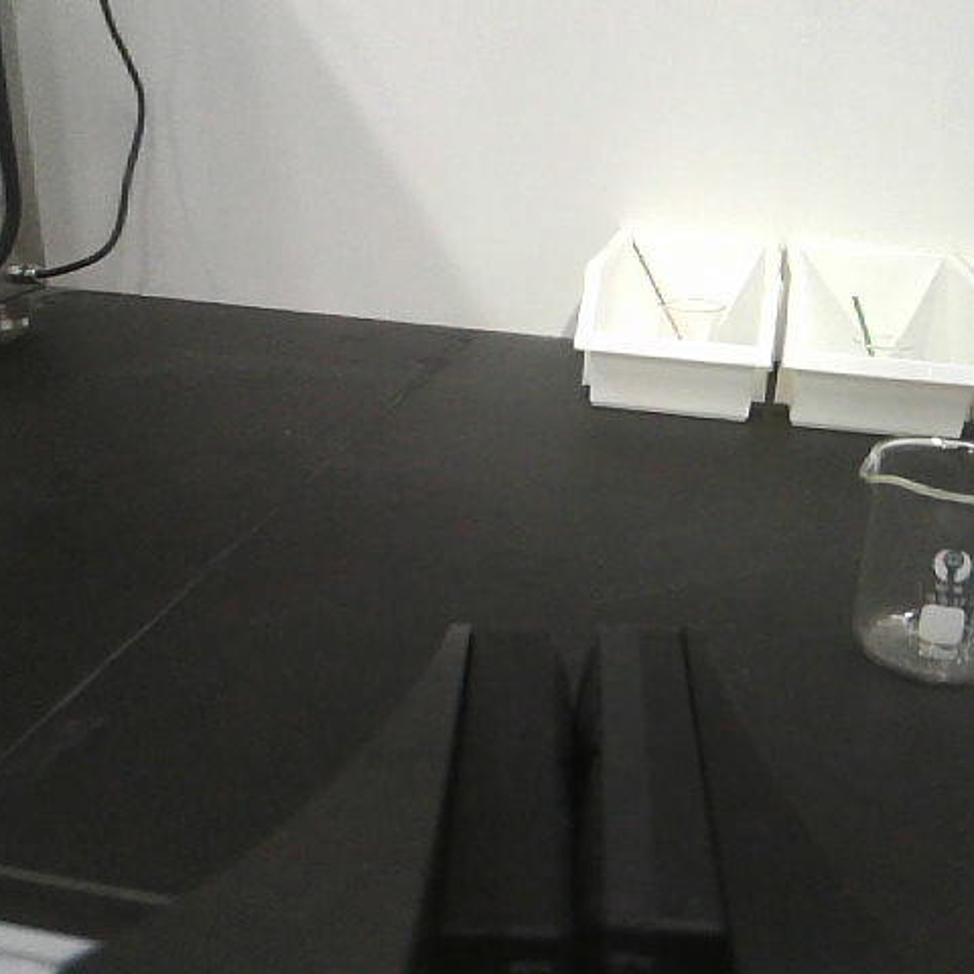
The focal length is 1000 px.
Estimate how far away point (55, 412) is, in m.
0.780
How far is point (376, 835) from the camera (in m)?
0.078
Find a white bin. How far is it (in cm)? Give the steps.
Pixel: (694, 354)
Edges: (579, 312), (773, 333)
Apparent size = √((773 - 579)² + (333 - 312)²) = 195 px
Actual size ≈ 15.2 cm
Distance = focal length × actual size / apparent size = 1000 × 15.2 / 195 = 77.9 cm
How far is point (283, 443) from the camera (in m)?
0.725
